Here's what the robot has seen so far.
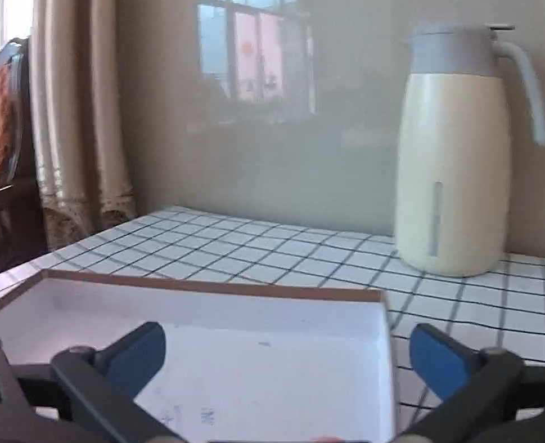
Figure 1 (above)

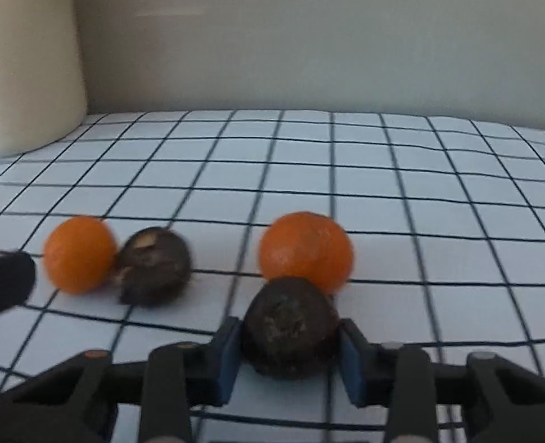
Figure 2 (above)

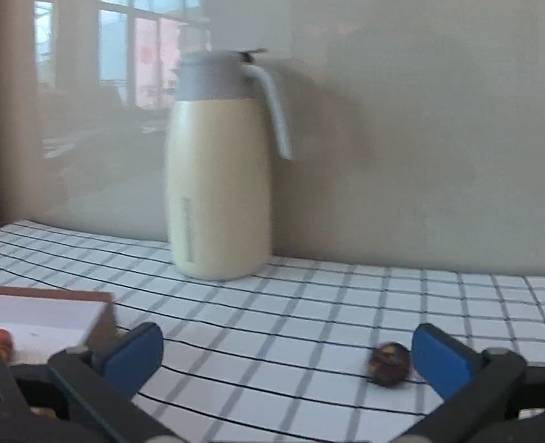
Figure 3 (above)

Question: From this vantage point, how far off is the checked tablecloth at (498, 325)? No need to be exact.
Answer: Roughly 385 mm.

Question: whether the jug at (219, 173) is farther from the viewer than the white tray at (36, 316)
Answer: Yes.

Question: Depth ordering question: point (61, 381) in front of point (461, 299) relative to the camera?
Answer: Yes.

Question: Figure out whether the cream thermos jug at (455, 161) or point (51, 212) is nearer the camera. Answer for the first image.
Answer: The cream thermos jug at (455, 161).

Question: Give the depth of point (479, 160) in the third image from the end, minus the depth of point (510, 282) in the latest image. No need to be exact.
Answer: -81 mm.

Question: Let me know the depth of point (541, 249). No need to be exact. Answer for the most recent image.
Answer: Roughly 473 mm.

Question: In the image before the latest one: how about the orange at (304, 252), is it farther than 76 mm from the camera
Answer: Yes.

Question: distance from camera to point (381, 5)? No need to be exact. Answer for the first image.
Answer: Roughly 494 mm.

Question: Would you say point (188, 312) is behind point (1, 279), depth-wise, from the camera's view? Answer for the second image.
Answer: Yes.

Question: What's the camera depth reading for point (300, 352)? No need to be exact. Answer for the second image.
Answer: Roughly 128 mm.

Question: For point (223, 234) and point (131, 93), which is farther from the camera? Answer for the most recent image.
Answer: Point (131, 93).

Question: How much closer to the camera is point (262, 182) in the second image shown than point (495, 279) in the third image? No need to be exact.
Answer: 198 mm.

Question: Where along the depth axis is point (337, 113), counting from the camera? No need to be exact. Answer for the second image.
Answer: Roughly 389 mm.

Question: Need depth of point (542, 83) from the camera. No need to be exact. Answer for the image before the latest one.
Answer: Roughly 353 mm.

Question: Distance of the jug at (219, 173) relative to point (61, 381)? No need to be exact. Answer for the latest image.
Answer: Roughly 411 mm.

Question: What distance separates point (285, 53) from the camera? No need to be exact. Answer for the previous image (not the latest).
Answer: Roughly 380 mm.

